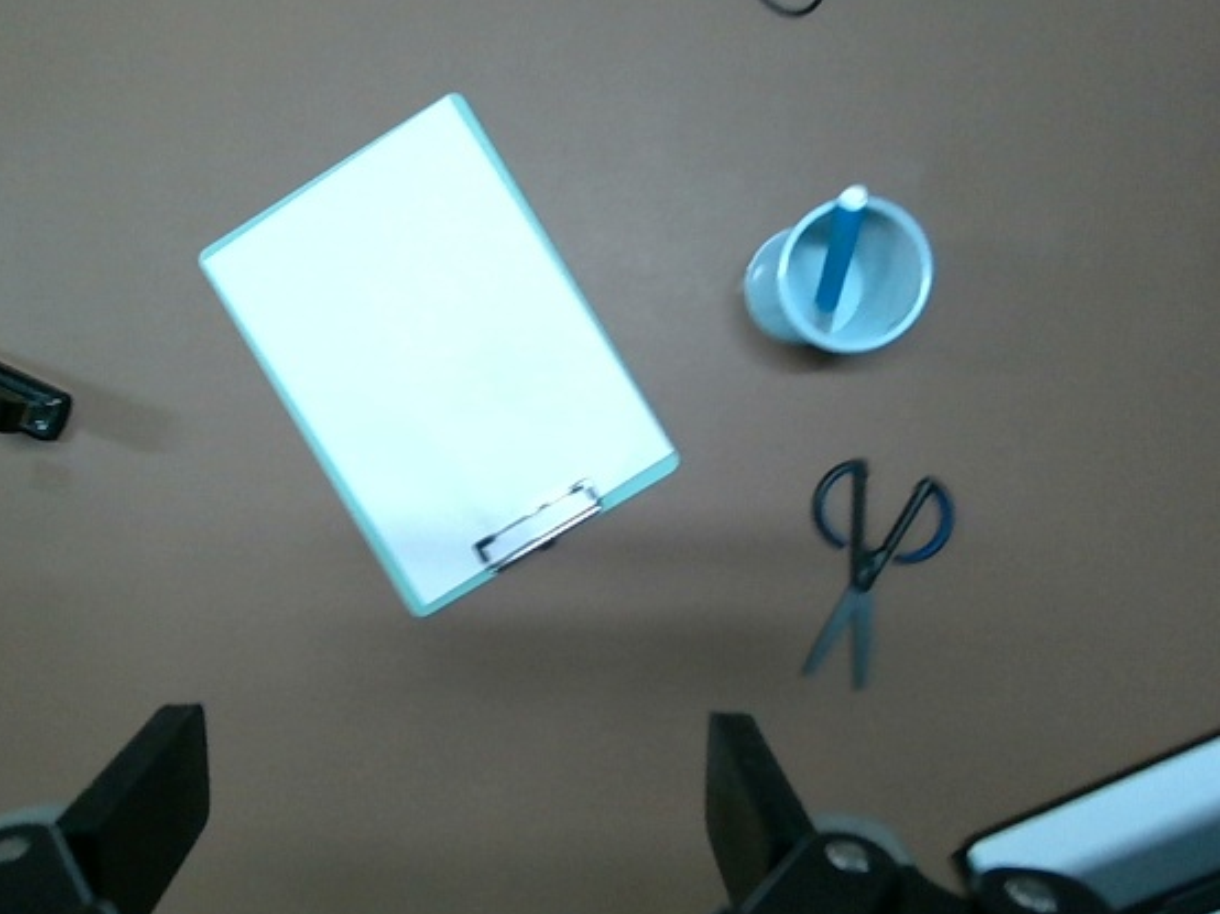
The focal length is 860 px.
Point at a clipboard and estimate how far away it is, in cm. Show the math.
Location: (399, 296)
Edge pixels: (326, 173), (549, 543)
Span in the image = sqrt((549 - 326)^2 + (543 - 173)^2) = 432 px
Physical span ≈ 30.7 cm
Depth = focal length * physical span / span in the image = 860 * 30.7 / 432 = 61.1 cm
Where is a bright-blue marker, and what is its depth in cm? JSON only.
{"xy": [851, 203], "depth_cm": 47.9}
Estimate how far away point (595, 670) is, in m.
0.618
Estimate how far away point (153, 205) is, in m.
0.615
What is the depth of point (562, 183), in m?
0.599
